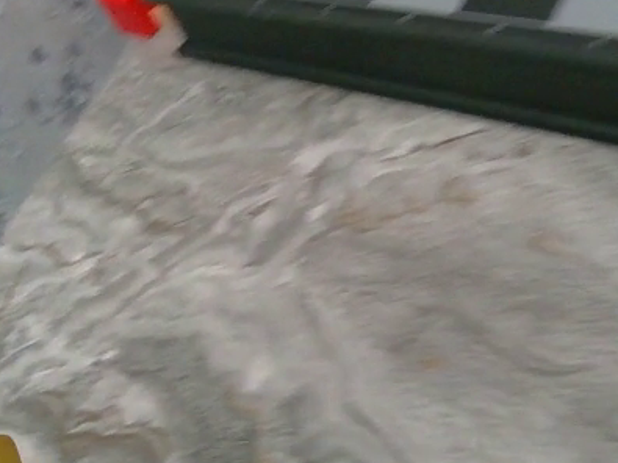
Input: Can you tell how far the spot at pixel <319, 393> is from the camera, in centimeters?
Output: ~22.7 centimeters
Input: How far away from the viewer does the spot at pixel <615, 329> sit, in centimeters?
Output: ~20.6 centimeters
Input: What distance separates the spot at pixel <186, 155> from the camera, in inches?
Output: ~12.7 inches
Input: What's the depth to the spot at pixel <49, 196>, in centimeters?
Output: ~34.0 centimeters
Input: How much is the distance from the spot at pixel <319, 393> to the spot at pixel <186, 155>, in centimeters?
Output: ~15.3 centimeters
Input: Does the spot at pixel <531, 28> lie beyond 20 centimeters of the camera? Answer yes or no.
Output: Yes
